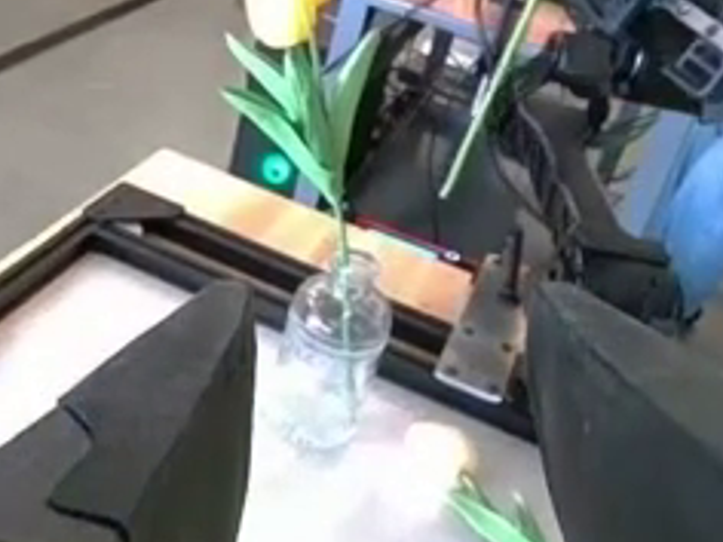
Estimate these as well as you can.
[request] If the gripper fingers can only open to 36 mm, is the vase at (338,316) narrow enough to fit between them? Yes or no?
[reply] No.
[request] Judging by the image, which way, down or up, should the vase go to reach the leaf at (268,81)?
[reply] Up.
